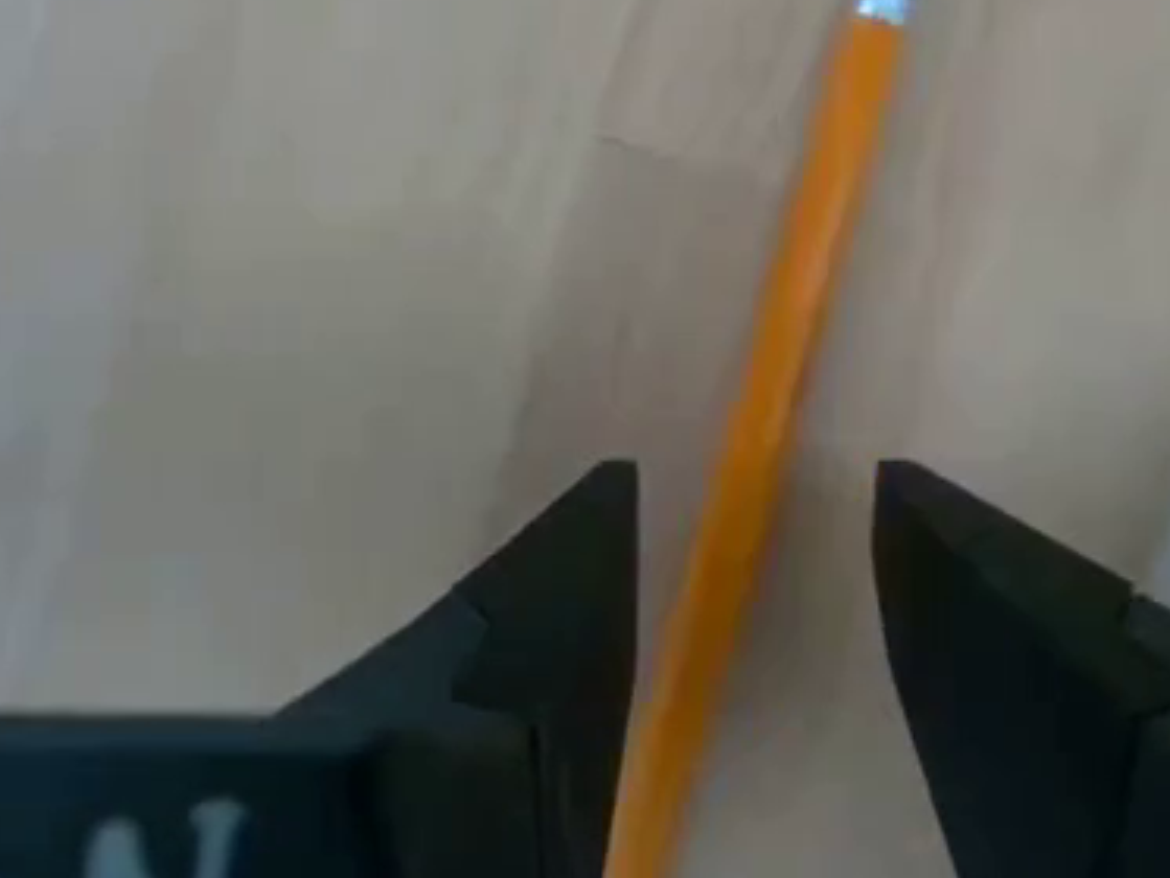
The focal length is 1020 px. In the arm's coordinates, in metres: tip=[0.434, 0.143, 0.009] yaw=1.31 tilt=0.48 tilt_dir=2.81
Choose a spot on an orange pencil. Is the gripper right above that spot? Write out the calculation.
Orange pencil: at (785, 396)
Spot straight below the gripper: (736, 538)
Error right in the image ≈ 0.006 m
Error up in the image ≈ 0.016 m
Image right, in the arm's axes = (cos(yaw), sin(yaw)) = (cos(1.31), sin(1.31)) = (0.258, 0.966)
Image up, in the arm's axes = (-sin(yaw), cos(yaw)) = (-0.966, 0.258)
Move = error right × image right + error up × image up = 0.006 × (0.258, 0.966) + 0.016 × (-0.966, 0.258) = (-0.014, 0.010) m
Target = tip + move = (0.434, 0.143) + (-0.014, 0.010) = (0.420, 0.153) m
Distance to move = √((-0.014)² + 0.010²) = 0.017 m
Lined up (within 0.02 m)? 0.017 < 0.02, so yes
